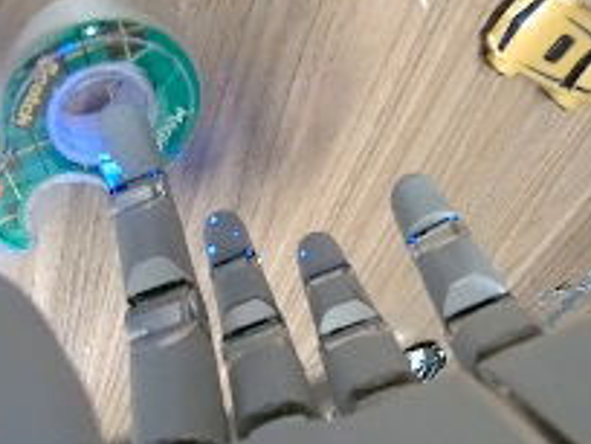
Relative to the surface at column 178, row 10, how far back does the surface at column 427, row 85 sit? Roughly is fine.
Roughly 7 cm.
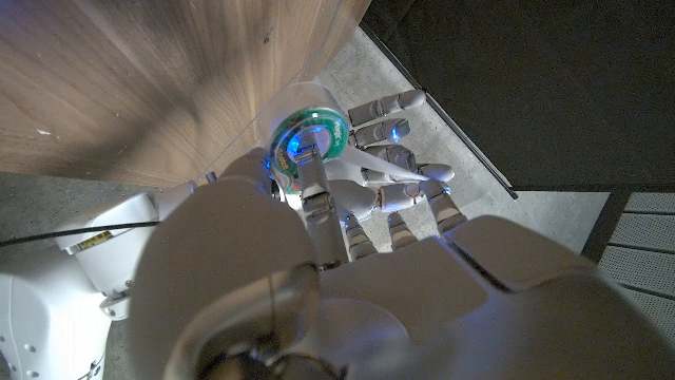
Relative to the surface at column 522, row 49, how far back does the surface at column 437, row 39 sit? Roughly is fine.
Roughly 13 cm.
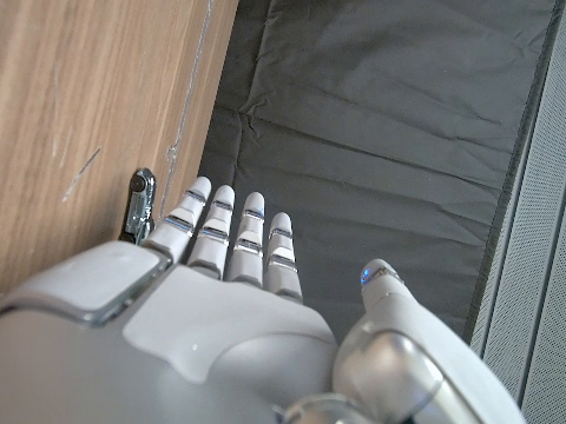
Relative to the surface at column 432, row 178, how far back does the surface at column 532, row 378 sit? Roughly is fine.
Roughly 41 cm.
